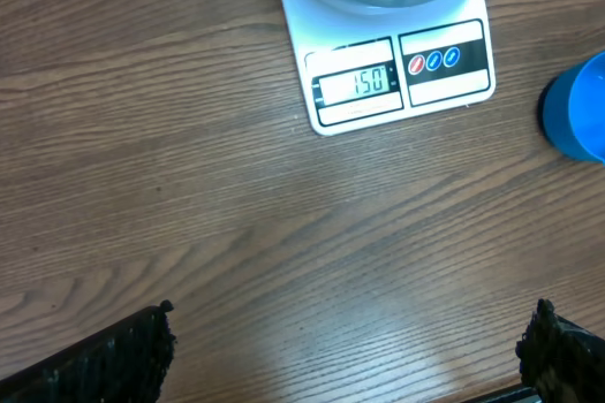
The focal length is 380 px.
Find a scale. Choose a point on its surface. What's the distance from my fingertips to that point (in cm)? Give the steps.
Where the fingertips would meet: pixel (350, 328), depth ≈ 9.5 cm
Scale: pixel (395, 63), depth ≈ 29.0 cm
Ahead = object depth − fingertip depth = 29.0 − 9.5 = 19.5 cm
Right of the fingertips ≈ 3.3 cm
Down from the fingertips ≈ -13.7 cm
Total distance = √(ahead² + right² + down²) = √(19.5² + 3.3² + (-13.7)²) = 24.1 cm
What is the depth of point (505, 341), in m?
0.341
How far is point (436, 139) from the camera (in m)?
0.318
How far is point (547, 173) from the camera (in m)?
0.330
